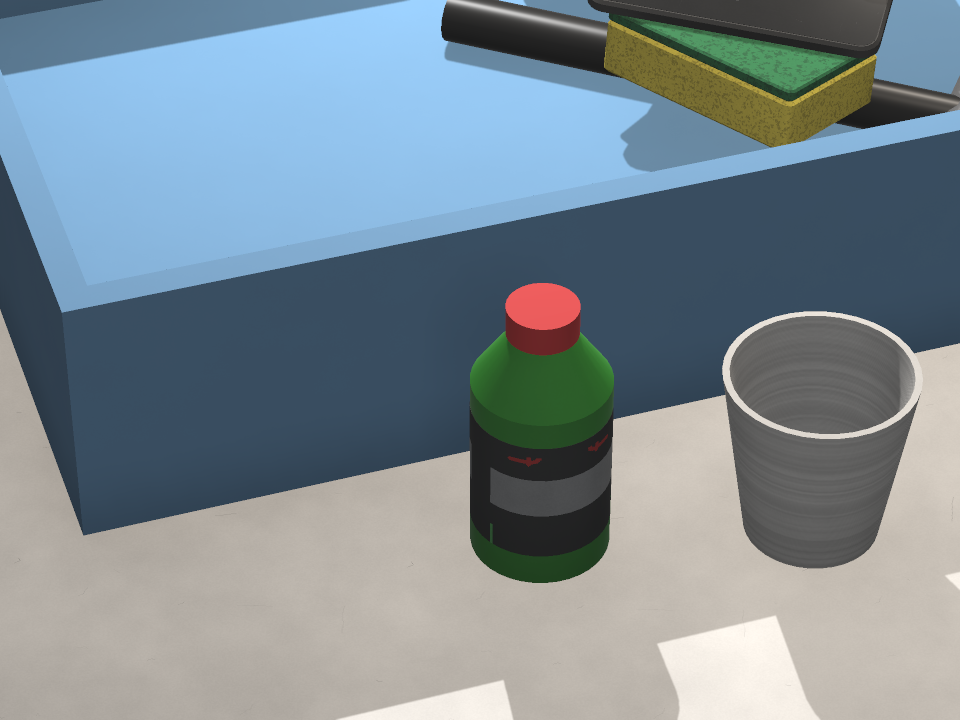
point-to-point distance the sponge @ 740,78–the cup @ 819,392 = 0.21 metres.
the bottle @ 541,442 depth value = 1.41 metres.
distance from point 915,7 to point 286,200 = 0.35 metres.
point 399,316 distance from viewpoint = 1.46 metres.
the sponge @ 740,78 camera depth = 1.63 metres.
nearest pick (point 915,7, the cup @ 819,392) = The cup @ 819,392.
